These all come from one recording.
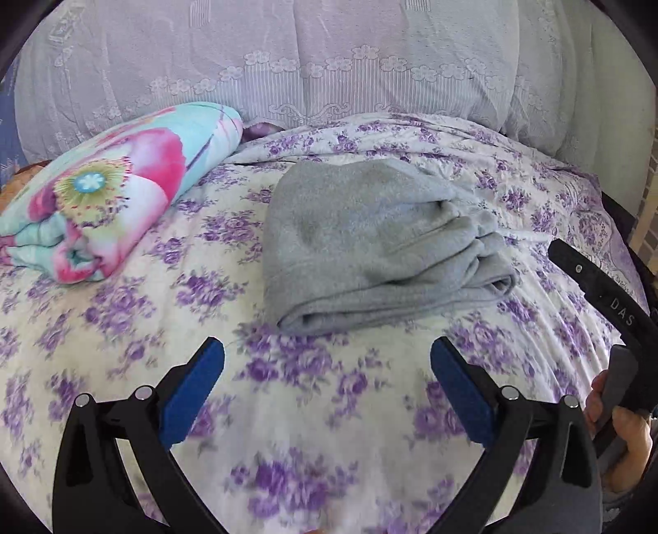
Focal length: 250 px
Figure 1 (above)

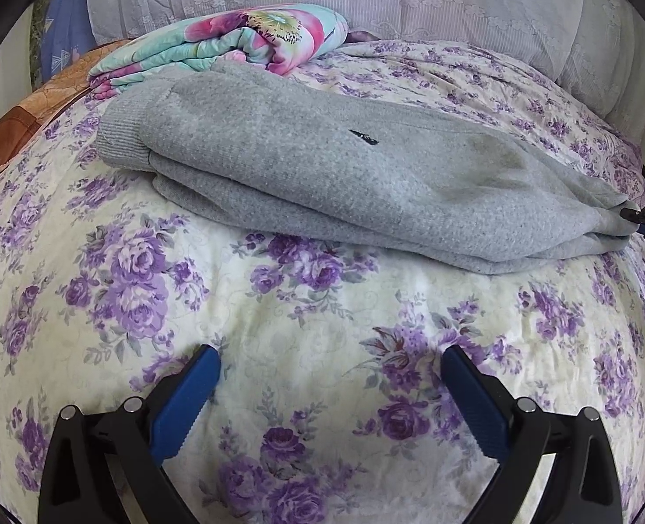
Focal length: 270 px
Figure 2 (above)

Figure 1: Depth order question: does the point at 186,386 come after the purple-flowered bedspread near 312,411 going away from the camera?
no
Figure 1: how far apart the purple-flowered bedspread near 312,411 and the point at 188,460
Somewhere around 3.3 inches.
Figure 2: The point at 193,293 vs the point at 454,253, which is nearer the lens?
Should be the point at 193,293.
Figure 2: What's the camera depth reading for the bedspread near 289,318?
Close to 4.3 inches.
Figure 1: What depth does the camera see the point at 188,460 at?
Roughly 3.9 inches.
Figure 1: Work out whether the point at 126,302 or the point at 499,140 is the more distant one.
I think the point at 499,140.
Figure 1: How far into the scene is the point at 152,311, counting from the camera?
Roughly 6.8 inches from the viewpoint.
